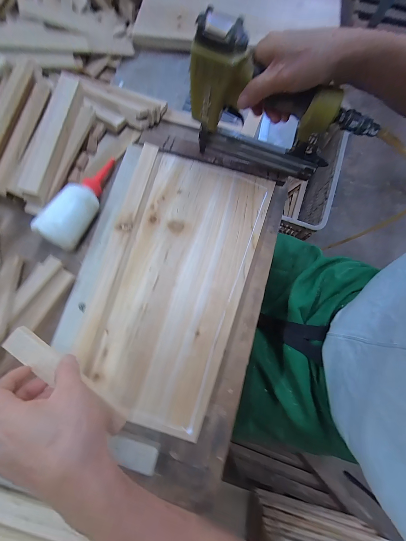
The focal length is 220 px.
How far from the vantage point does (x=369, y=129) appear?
11.50 inches

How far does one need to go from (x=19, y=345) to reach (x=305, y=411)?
16.01 inches

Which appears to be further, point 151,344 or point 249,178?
point 249,178

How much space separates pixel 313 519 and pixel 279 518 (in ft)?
0.279

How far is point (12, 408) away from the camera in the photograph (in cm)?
18.2

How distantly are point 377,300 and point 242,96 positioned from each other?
1.035ft

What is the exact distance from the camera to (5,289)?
1.083ft

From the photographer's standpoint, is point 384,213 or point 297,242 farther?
point 384,213

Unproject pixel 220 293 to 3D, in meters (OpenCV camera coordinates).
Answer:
(0.028, 0.037, 0.349)

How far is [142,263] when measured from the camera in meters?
0.355

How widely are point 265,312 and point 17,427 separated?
16.41 inches

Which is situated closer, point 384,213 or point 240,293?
point 240,293

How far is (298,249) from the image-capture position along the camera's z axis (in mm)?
494

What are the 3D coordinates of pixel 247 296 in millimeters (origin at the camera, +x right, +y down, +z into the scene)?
(72, 42, 355)

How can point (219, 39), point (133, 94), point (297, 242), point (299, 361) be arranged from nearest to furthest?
point (219, 39) → point (299, 361) → point (133, 94) → point (297, 242)

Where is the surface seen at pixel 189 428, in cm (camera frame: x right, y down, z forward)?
(-1.8, 21.5, 30.1)

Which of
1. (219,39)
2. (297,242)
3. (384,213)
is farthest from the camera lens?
(384,213)

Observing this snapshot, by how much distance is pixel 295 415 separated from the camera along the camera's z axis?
356mm

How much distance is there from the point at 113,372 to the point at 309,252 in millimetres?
432

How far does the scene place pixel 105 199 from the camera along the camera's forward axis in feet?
1.268

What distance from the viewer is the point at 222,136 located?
0.360 metres

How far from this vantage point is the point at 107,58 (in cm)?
46.4

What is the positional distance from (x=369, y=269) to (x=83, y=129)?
1.920 feet
